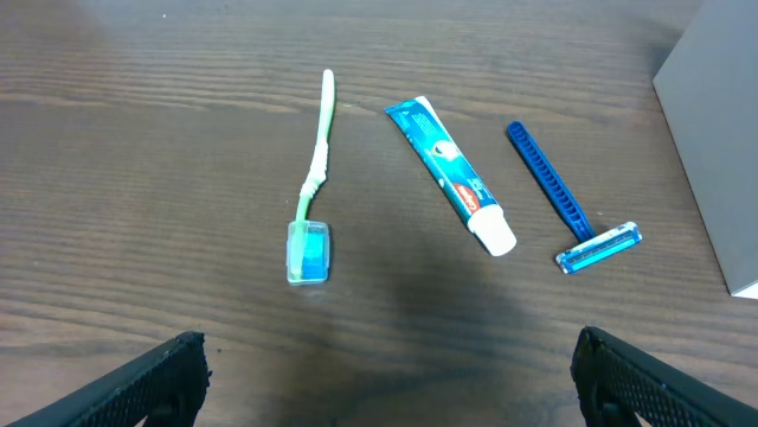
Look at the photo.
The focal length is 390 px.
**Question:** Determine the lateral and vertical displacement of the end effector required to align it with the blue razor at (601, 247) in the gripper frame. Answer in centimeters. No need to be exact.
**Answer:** Right: 12 centimeters; down: 4 centimeters.

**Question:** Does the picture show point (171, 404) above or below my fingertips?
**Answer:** Below.

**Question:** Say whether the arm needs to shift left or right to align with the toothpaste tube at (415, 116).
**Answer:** Right.

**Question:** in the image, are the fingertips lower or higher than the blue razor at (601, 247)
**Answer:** Lower.

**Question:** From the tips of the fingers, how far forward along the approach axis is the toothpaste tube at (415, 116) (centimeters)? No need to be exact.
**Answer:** 20 centimeters.

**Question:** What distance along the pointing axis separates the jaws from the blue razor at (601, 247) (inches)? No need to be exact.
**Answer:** 4 inches.

